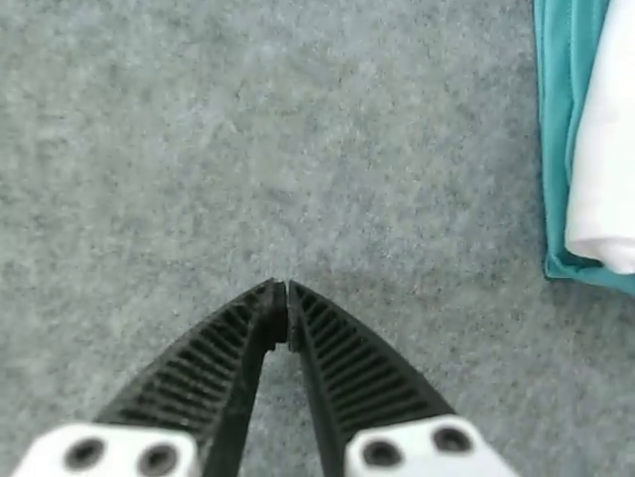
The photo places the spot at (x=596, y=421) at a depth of 14.9 centimeters.
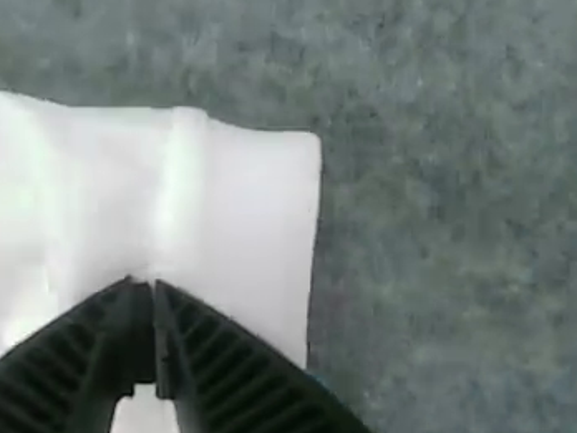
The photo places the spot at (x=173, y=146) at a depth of 13.8 centimeters.
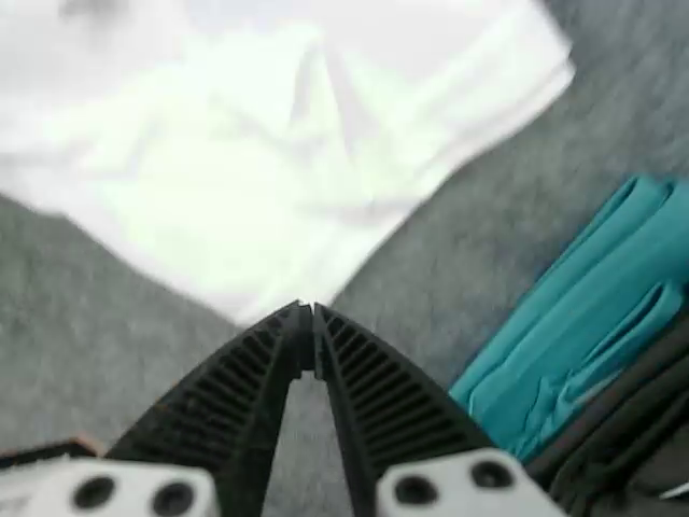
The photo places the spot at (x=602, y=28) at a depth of 15.5 centimeters.
